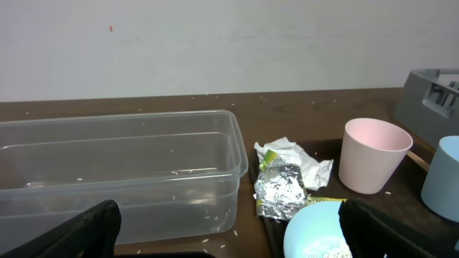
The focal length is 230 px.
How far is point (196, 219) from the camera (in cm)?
25.0
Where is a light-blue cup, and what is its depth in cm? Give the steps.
Location: (440, 188)
Edges: (439, 141), (439, 215)
Span in pixels = 215 - 141 = 74 px
Physical span ≈ 8.9 cm
Depth = focal length · physical span / span in pixels = 230 · 8.9 / 74 = 27.7 cm
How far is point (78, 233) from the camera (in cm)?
7.0
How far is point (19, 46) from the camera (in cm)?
51.7
